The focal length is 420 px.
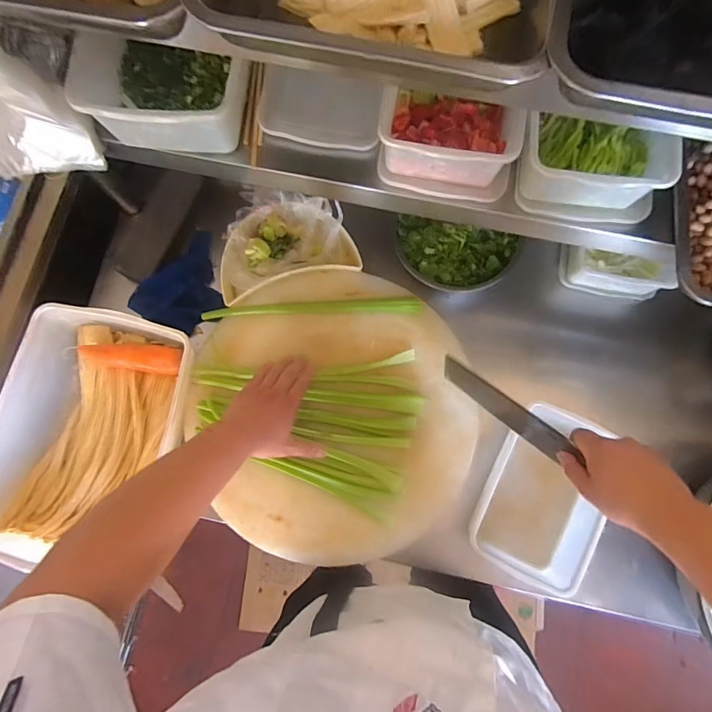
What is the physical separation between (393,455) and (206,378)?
321 millimetres

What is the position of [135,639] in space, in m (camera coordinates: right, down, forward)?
(-0.738, 0.950, 1.351)

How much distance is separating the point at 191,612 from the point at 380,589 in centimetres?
110.5

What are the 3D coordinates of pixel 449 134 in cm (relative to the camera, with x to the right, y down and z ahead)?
(12.0, -28.1, 54.3)

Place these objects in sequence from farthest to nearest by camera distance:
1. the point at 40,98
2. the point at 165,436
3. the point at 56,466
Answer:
1. the point at 56,466
2. the point at 165,436
3. the point at 40,98

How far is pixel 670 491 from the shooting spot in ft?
1.315

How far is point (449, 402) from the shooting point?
0.663 meters

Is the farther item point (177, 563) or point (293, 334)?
point (177, 563)

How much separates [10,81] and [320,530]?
0.663 meters

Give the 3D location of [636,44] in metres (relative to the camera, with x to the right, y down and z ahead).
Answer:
(0.210, -0.233, 0.323)

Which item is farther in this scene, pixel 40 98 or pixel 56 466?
pixel 56 466

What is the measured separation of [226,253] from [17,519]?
554 millimetres

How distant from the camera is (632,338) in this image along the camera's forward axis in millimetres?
819

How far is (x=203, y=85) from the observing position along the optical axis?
22.98 inches

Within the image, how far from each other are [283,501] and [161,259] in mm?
475

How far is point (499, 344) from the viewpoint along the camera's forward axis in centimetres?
75.8

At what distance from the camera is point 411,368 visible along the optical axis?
0.687 metres

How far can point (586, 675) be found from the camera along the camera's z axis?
137.1cm

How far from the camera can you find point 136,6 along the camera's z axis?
36.4 centimetres

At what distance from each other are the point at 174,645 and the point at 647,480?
4.982ft

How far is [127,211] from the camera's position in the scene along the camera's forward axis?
0.789m

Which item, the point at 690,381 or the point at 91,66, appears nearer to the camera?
the point at 91,66

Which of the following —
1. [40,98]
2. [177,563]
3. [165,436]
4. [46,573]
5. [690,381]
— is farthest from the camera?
[177,563]
